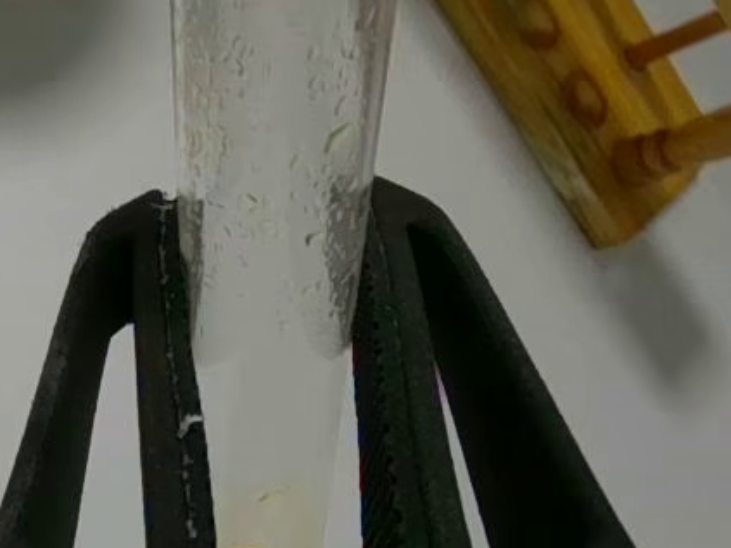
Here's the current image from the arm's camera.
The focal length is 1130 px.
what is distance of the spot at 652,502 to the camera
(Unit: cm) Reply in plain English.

The spot at 652,502 sits 36.7 cm from the camera.

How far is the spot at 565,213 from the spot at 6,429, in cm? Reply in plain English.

The distance from the spot at 565,213 to the spot at 6,429 is 19.4 cm.

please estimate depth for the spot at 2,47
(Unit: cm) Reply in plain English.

The spot at 2,47 sits 26.7 cm from the camera.

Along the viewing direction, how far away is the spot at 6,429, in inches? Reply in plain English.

The spot at 6,429 is at a depth of 9.8 in.

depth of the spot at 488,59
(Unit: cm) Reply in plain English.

Relative to the camera, the spot at 488,59 sits at a depth of 35.3 cm.

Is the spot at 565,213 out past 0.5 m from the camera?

No

